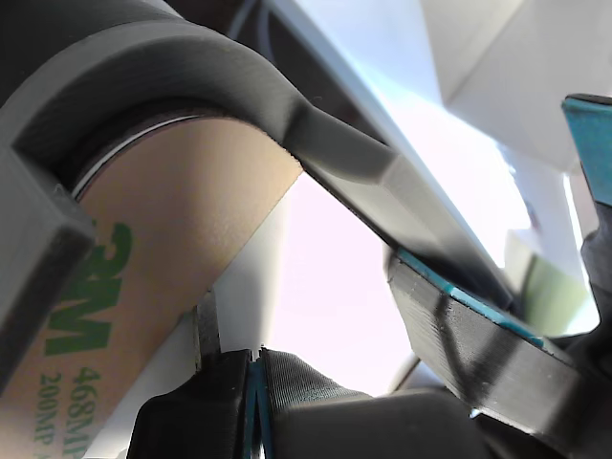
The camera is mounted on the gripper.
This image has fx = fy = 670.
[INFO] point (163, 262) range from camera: 3.9 inches
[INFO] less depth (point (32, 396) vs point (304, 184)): point (32, 396)
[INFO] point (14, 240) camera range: 2.7 inches
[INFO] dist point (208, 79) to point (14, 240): 1.6 inches
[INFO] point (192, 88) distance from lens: 3.7 inches
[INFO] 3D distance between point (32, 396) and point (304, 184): 2.3 inches
